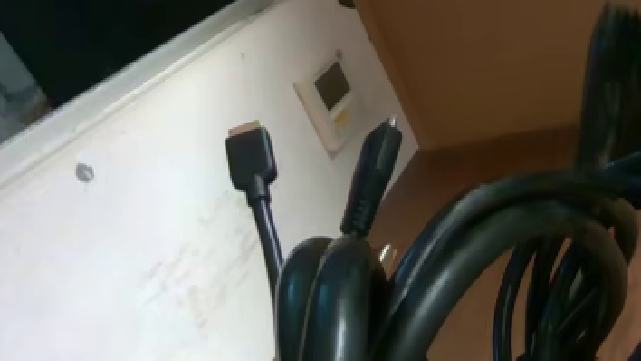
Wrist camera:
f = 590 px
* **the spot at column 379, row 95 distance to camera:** 39.7 in
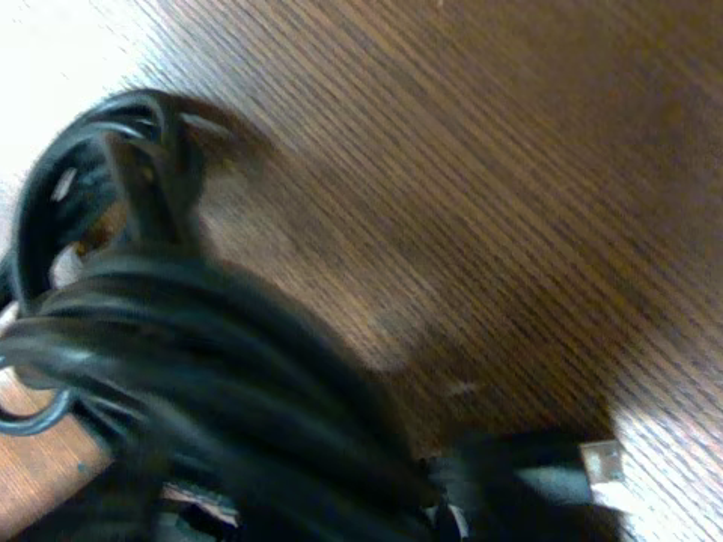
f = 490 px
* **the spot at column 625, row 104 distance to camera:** 3.8 in
